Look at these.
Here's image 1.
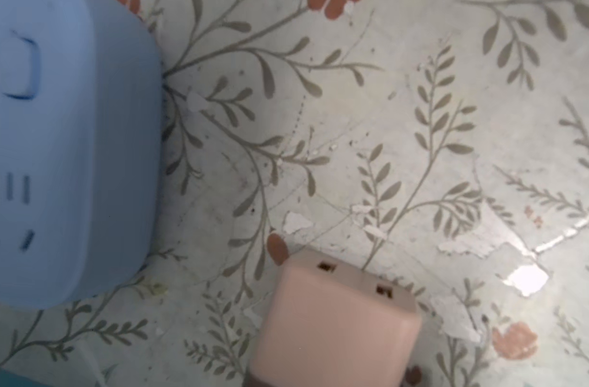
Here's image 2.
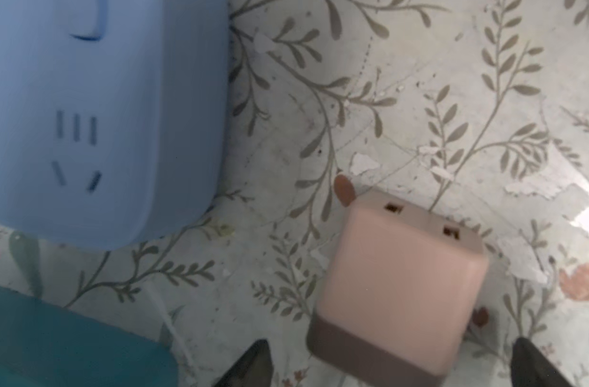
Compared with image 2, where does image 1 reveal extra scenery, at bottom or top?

top

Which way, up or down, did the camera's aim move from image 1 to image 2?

down

